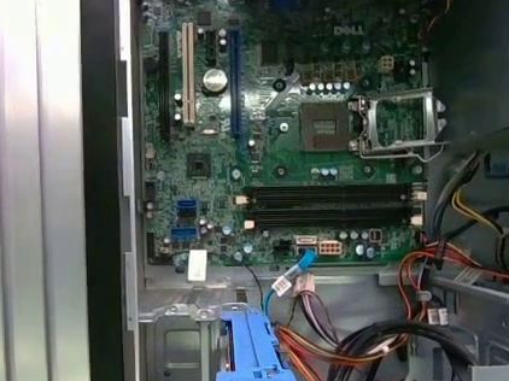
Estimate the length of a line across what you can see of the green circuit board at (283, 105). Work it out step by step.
True size ≈ 21.7 cm
Opposite edges: (283, 9), (285, 260)
Size in the image = √((285 − 283)² + (260 − 9)²) = 251 px
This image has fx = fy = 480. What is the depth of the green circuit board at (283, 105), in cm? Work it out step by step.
Depth = focal length × true size / size in the image = 480 × 21.7 / 251 = 41.5 cm
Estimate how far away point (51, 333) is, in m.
0.44
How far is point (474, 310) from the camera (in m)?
0.33
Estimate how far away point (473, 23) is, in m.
0.34
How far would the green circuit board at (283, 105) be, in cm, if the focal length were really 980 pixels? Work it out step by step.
Depth = focal length × true size / size in the image = 980 × 21.7 / 251 = 84.7 cm
